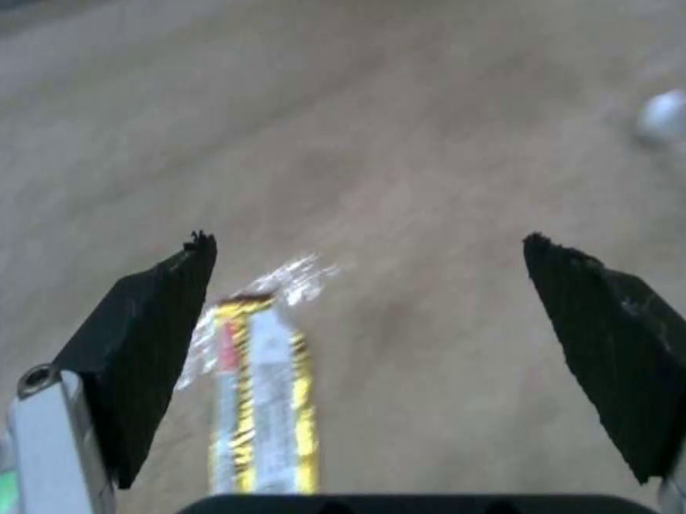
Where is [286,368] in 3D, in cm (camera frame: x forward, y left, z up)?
(28.5, 4.2, -6.3)

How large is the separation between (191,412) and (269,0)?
40.8 cm

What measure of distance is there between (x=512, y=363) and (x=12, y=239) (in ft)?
1.466

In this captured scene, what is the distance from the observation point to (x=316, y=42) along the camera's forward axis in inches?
17.91

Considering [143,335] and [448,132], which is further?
[448,132]

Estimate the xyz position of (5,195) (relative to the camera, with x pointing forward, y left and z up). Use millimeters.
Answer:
(374, 339, 46)

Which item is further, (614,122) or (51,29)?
(51,29)

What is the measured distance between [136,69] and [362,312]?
1.200 feet

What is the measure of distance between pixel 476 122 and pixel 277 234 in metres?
0.219

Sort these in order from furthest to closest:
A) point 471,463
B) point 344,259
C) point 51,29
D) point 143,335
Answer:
1. point 51,29
2. point 344,259
3. point 471,463
4. point 143,335

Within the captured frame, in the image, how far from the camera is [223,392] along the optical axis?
281 millimetres

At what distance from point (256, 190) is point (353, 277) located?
0.119 m

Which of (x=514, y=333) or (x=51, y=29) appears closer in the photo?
(x=514, y=333)

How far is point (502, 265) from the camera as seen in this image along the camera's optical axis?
1.030 feet

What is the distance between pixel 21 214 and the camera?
36.3 cm

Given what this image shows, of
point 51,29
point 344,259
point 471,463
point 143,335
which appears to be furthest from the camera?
point 51,29

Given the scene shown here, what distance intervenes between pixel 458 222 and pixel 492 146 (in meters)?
0.082

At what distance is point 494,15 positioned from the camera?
460mm

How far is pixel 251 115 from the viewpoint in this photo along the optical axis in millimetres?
406

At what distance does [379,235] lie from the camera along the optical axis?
0.333 metres

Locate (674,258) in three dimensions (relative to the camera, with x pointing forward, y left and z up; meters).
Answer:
(0.309, -0.271, -0.001)

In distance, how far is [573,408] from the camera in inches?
10.39

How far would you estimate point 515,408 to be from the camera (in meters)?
0.266
